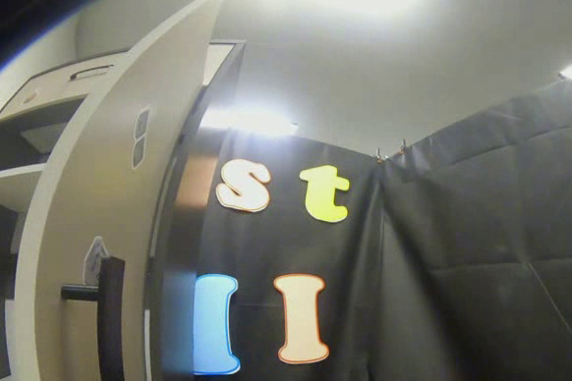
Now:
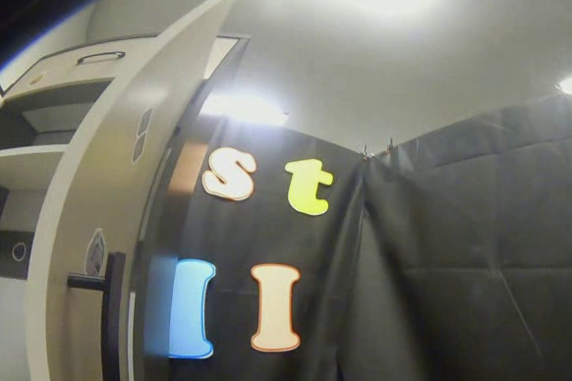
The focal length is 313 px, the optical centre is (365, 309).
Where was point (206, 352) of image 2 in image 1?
[233, 367]
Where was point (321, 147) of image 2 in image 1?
[335, 153]
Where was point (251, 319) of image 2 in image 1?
[277, 332]
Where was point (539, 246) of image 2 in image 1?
[567, 236]
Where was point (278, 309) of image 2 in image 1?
[304, 320]
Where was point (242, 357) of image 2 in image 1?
[270, 371]
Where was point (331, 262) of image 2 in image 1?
[355, 269]
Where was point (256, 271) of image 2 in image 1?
[278, 282]
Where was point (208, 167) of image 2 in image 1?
[221, 180]
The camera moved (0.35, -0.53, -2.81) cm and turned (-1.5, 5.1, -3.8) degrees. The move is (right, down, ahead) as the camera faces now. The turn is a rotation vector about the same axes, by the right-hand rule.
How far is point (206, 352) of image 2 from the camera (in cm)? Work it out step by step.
Same point in image 1: (233, 367)
Lens distortion: too large to triangulate
Estimated depth ≈ 79.9 cm
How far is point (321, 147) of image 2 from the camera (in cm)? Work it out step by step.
Same point in image 1: (335, 153)
Lens distortion: too large to triangulate
Estimated depth ≈ 116.0 cm
